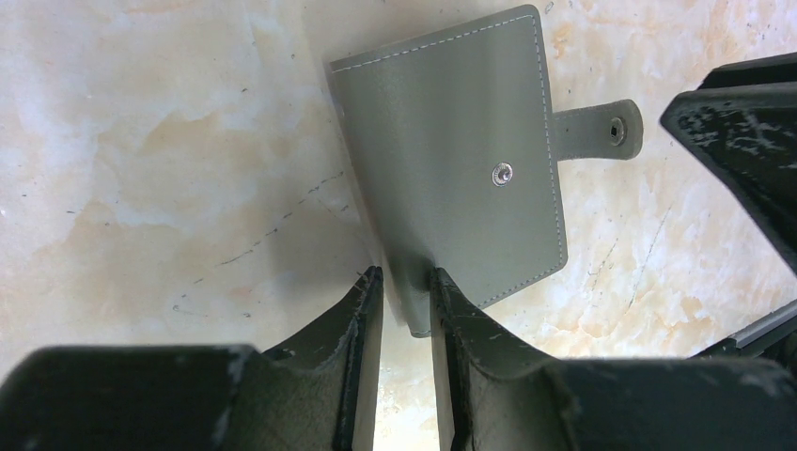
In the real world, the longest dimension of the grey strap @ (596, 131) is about 3.0 cm.
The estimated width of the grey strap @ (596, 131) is 1.8 cm.
